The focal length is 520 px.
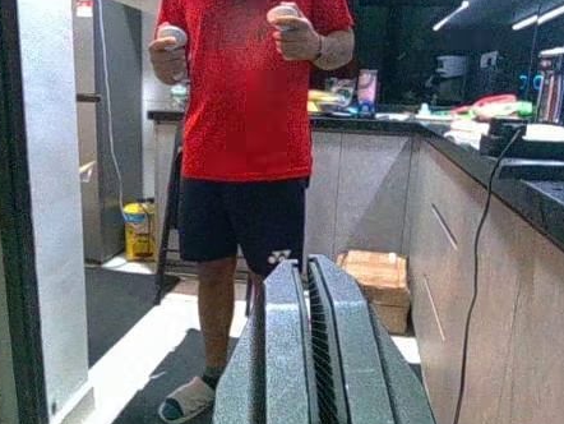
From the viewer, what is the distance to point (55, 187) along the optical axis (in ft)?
3.87

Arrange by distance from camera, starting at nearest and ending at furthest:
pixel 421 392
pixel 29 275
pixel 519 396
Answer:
1. pixel 421 392
2. pixel 519 396
3. pixel 29 275

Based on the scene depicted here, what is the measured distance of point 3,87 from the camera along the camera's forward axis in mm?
996

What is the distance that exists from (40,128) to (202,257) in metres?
0.51

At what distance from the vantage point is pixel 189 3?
120.8 centimetres

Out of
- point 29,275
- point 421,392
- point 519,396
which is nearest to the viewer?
point 421,392

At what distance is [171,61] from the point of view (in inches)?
43.28

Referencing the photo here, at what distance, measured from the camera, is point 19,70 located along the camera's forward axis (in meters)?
1.02

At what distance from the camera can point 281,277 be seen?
0.329ft

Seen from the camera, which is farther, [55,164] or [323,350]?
[55,164]

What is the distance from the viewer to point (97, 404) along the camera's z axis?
1464 mm

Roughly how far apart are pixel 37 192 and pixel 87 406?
2.118 feet

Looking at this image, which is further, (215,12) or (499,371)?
(215,12)

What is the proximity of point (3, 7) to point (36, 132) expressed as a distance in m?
0.26

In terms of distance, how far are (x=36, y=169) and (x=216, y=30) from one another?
515mm

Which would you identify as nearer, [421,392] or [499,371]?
[421,392]

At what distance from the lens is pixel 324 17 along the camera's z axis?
1.23 meters

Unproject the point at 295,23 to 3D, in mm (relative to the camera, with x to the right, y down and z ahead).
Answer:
(26, -383, 1055)

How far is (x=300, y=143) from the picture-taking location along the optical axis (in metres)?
1.27

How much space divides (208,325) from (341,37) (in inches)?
33.04

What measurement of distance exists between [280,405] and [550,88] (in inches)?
65.37

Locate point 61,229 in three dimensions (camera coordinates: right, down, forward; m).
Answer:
(-0.536, 0.043, 1.222)

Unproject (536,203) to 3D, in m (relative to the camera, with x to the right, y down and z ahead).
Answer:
(0.342, -0.011, 0.721)
